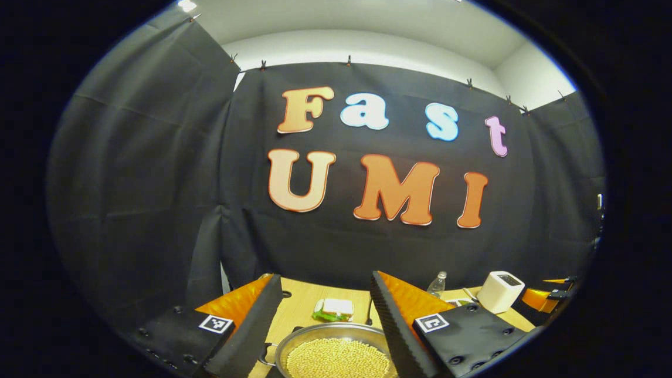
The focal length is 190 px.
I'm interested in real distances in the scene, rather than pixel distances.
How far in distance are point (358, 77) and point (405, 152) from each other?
50.3 cm

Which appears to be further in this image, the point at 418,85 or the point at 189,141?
the point at 418,85

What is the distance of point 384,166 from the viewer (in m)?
0.779

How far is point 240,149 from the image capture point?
85.2 centimetres

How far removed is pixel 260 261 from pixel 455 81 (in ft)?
5.237

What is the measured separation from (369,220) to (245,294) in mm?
728

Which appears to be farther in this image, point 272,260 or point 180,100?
point 272,260

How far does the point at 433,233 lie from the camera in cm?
71.6

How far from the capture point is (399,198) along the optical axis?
2.504 ft

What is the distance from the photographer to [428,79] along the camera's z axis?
755 millimetres

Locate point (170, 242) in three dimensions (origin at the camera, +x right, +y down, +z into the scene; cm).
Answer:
(-63.3, 23.1, 48.1)

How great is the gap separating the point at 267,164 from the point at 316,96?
45.3cm

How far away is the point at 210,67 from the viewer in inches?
24.65

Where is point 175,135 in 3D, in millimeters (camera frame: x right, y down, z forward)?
(-653, -259, 530)

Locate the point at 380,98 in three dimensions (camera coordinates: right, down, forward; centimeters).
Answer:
(22.4, -49.6, 79.4)

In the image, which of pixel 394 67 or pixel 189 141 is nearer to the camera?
pixel 189 141

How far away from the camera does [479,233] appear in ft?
2.188

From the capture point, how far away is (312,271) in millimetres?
840

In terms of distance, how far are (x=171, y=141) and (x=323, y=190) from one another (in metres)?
0.714

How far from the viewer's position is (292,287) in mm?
692

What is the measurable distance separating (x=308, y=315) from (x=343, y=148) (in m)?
0.770
